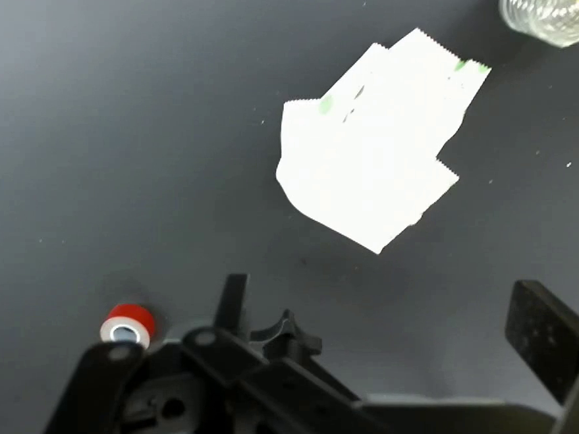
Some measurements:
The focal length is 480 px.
The estimated depth of the towel from the camera is 43.1 centimetres.
From the image, the width of the towel is estimated at 14.0 centimetres.
